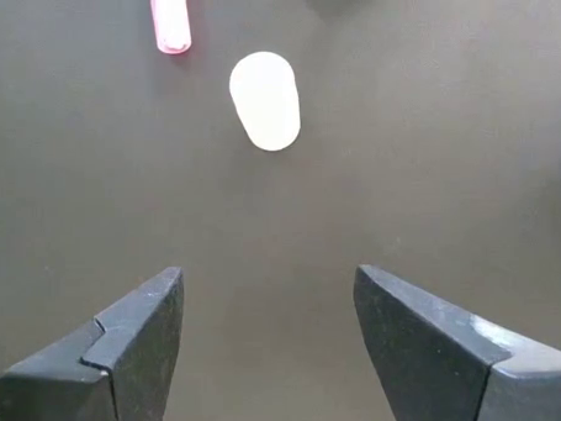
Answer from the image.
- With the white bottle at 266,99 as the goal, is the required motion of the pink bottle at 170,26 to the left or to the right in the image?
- right
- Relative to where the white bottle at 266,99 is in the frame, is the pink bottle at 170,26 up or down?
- up
